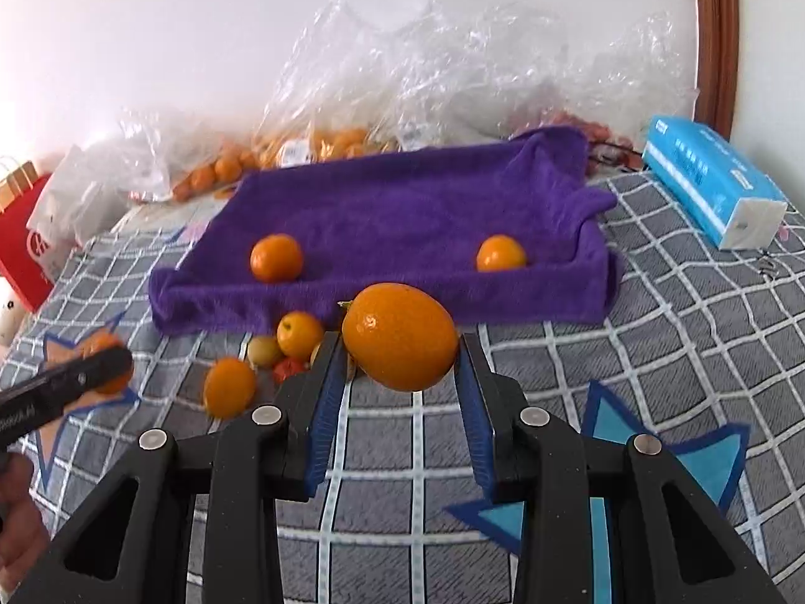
Prompt: To set a cup at the far left of the pair in the image, next to which object should it go, the orange located at (398, 332) or the blue tissue pack?
Response: the orange

Prompt: If the wrist camera rolled 180 degrees about its lens axis, on which side of the blue tissue pack would the orange located at (398, 332) appear, left or right?
Response: right

Prompt: Viewed upside down, would the blue tissue pack look lower in the photo than the orange located at (398, 332)?
Response: yes

Prompt: Under the rule 'ignore the orange located at (398, 332) unless it is the nearer of it and the blue tissue pack to the lens', is the orange located at (398, 332) ignored?
Response: no

